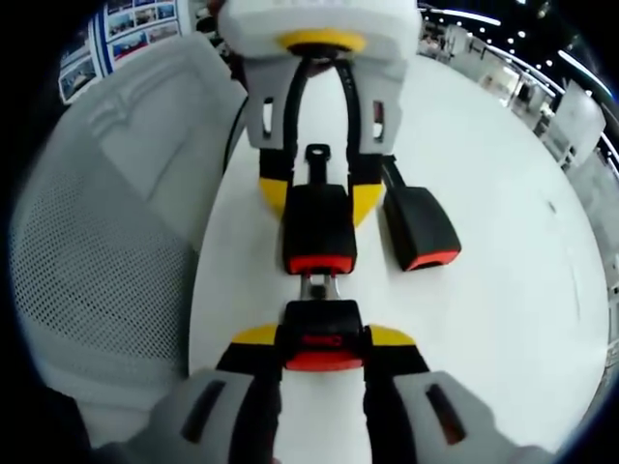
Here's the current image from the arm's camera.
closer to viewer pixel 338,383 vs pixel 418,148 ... pixel 338,383
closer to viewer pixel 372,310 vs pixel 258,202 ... pixel 372,310
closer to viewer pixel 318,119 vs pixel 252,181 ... pixel 252,181
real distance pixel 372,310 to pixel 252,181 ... 170 millimetres
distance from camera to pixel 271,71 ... 86 millimetres
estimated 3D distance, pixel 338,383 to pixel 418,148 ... 285 millimetres
